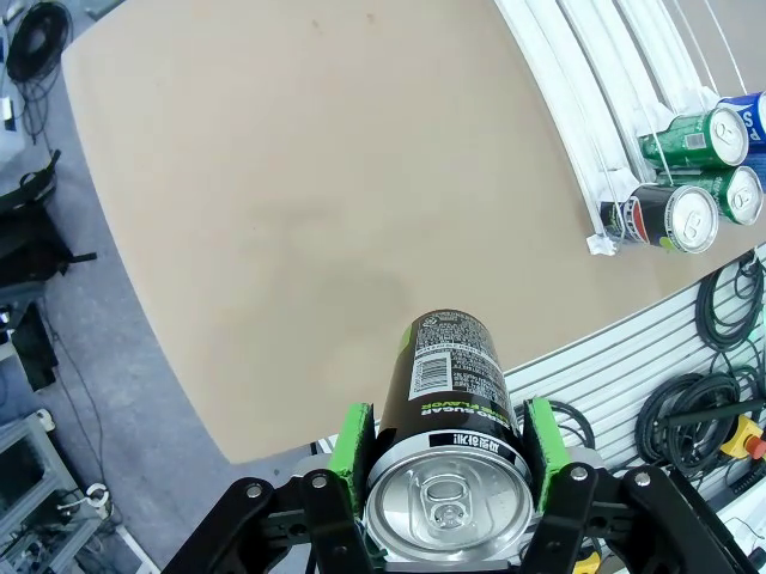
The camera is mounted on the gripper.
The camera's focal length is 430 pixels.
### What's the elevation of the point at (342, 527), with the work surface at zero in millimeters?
366

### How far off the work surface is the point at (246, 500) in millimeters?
354

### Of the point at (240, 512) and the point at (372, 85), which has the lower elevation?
point at (372, 85)

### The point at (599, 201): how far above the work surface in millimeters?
17

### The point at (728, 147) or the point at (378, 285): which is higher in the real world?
point at (728, 147)

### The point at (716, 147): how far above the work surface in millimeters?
141

